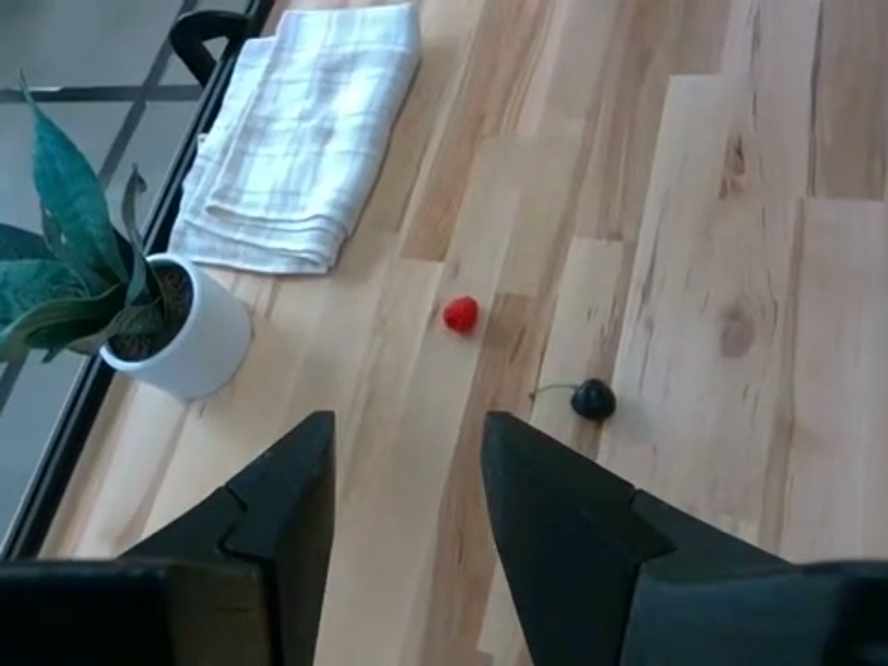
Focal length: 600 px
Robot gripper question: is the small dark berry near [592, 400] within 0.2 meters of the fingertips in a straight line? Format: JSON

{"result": false}

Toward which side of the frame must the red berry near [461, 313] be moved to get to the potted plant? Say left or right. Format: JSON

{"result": "left"}

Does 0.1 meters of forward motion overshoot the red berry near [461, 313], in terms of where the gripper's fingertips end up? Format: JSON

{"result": false}

